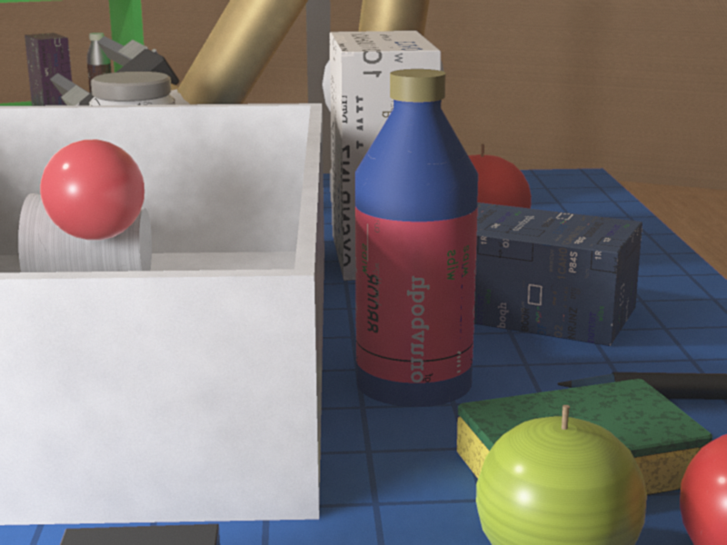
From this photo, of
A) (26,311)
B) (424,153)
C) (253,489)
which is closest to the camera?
(26,311)

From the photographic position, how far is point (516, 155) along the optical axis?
13.096 ft

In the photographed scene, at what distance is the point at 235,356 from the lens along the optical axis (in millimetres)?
485

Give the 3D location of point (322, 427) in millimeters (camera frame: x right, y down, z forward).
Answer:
(-22, 84, 600)

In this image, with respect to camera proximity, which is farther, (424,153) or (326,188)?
(326,188)

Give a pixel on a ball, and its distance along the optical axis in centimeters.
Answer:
(93, 189), 69.5 centimeters

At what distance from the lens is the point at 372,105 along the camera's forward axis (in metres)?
0.782

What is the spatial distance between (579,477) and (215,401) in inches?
6.40

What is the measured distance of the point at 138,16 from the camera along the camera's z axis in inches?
88.90

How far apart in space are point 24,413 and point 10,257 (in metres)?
0.406

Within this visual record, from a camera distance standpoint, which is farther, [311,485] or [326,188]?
[326,188]

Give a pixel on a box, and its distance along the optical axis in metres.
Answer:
[555,272], 0.704 metres

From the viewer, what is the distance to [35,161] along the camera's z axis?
851 mm

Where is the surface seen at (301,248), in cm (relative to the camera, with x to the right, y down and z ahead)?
(-2.9, -1.1, 50.9)

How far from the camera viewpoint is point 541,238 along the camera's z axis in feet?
2.331

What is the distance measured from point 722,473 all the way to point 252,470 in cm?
20.5

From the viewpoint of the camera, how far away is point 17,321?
476 mm

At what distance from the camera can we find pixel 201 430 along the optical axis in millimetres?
496

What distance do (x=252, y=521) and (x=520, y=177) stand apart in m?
0.443
